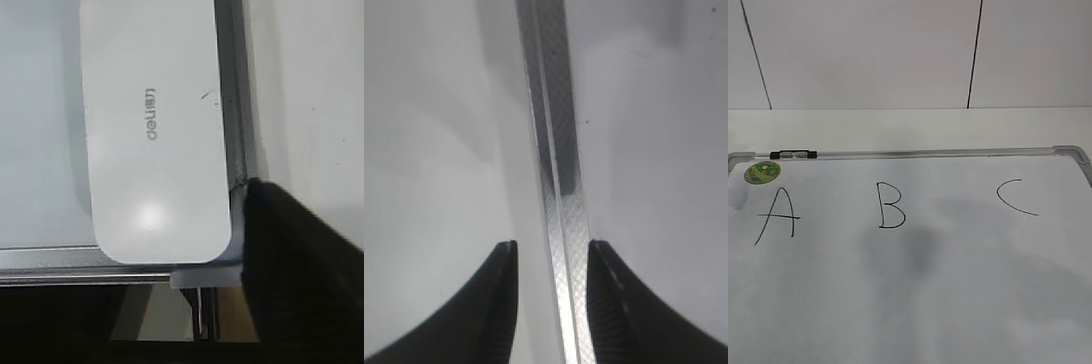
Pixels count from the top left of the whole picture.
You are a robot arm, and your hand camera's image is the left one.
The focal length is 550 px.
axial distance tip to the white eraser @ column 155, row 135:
0.12 m
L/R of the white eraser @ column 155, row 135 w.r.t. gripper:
Right
